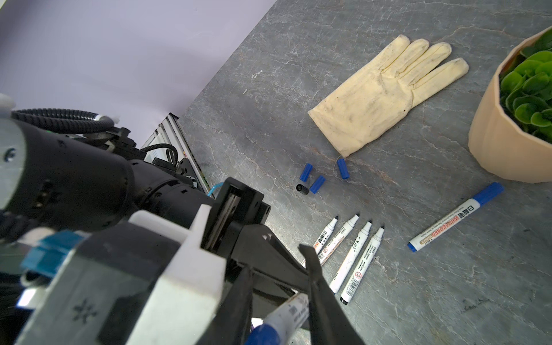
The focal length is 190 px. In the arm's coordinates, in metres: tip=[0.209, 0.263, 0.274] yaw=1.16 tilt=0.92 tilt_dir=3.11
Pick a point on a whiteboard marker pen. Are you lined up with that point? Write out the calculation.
Whiteboard marker pen: at (291, 314)
Where the gripper would land if lowered vertically: (277, 276)
Gap right in the image ≈ 0.005 m
Gap up in the image ≈ -0.015 m
Image right, in the arm's axes = (cos(yaw), sin(yaw)) = (cos(1.16), sin(1.16)) = (0.399, 0.917)
Image up, in the arm's axes = (-sin(yaw), cos(yaw)) = (-0.917, 0.399)
Move = gap right × image right + gap up × image up = 0.005 × (0.399, 0.917) + (-0.015) × (-0.917, 0.399) = (0.016, -0.001) m
Goal = tip + move = (0.209, 0.263) + (0.016, -0.001) = (0.225, 0.262) m
Length of the move = √(0.016² + (-0.001)²) = 0.016 m
Lined up (within 0.02 m)? 0.016 < 0.02, so yes
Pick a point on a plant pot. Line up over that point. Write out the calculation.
Plant pot: at (508, 143)
Where the gripper would land if lowered vertically: (277, 276)
Gap right in the image ≈ 0.180 m
Gap up in the image ≈ 0.102 m
Image right, in the arm's axes = (cos(yaw), sin(yaw)) = (cos(1.16), sin(1.16)) = (0.399, 0.917)
Image up, in the arm's axes = (-sin(yaw), cos(yaw)) = (-0.917, 0.399)
Move = gap right × image right + gap up × image up = 0.180 × (0.399, 0.917) + 0.102 × (-0.917, 0.399) = (-0.022, 0.206) m
Goal = tip + move = (0.209, 0.263) + (-0.022, 0.206) = (0.187, 0.469) m
Length of the move = √((-0.022)² + 0.206²) = 0.207 m
Lined up already (within 0.02 m)? 0.207 ≥ 0.02, so no
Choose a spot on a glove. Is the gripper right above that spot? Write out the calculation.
Glove: at (373, 104)
Where the gripper would land if lowered vertically: (277, 276)
Gap right in the image ≈ 0.077 m
Gap up in the image ≈ 0.242 m
Image right, in the arm's axes = (cos(yaw), sin(yaw)) = (cos(1.16), sin(1.16)) = (0.399, 0.917)
Image up, in the arm's axes = (-sin(yaw), cos(yaw)) = (-0.917, 0.399)
Move = gap right × image right + gap up × image up = 0.077 × (0.399, 0.917) + 0.242 × (-0.917, 0.399) = (-0.191, 0.167) m
Goal = tip + move = (0.209, 0.263) + (-0.191, 0.167) = (0.018, 0.430) m
Length of the move = √((-0.191)² + 0.167²) = 0.254 m
Lined up (within 0.02 m)? 0.254 ≥ 0.02, so no
